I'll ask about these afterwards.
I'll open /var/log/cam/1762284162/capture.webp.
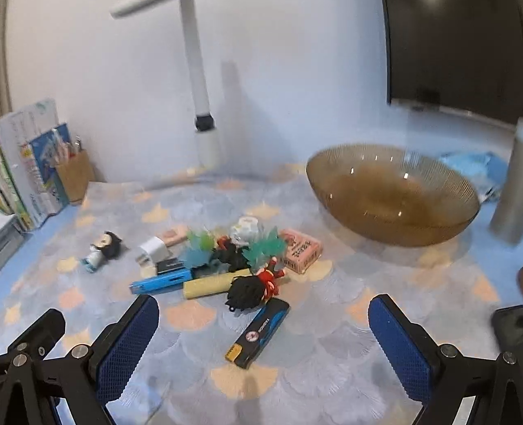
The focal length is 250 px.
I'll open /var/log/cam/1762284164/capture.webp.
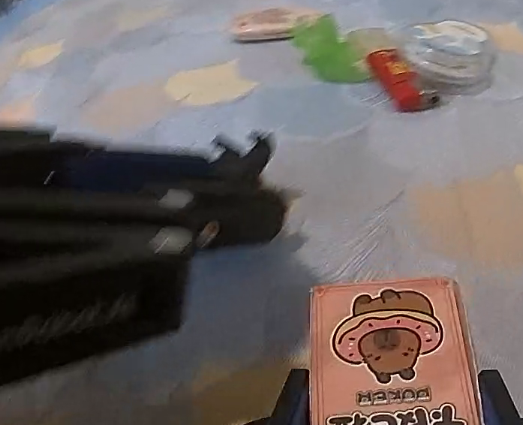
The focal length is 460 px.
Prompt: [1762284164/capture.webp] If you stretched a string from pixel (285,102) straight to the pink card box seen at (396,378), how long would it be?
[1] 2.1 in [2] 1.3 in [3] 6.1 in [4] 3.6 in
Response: 3

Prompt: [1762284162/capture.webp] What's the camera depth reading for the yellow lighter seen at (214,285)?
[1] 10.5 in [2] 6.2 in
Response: 1

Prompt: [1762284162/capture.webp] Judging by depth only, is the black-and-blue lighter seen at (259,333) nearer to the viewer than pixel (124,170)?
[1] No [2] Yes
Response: 2

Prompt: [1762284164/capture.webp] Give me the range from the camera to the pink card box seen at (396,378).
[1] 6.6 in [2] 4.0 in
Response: 2

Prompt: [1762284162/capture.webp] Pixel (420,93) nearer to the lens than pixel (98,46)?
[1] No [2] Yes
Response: 2

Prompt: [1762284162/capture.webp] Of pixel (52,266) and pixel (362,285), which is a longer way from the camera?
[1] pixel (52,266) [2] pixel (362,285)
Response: 1

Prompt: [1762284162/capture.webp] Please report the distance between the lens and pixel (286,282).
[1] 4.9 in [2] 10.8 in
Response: 2

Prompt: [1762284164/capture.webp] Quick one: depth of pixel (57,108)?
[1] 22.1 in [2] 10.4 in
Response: 2

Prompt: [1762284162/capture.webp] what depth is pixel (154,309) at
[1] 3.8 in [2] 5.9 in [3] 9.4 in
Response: 1

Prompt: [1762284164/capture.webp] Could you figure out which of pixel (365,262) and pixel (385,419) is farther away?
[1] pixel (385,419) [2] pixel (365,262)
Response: 2

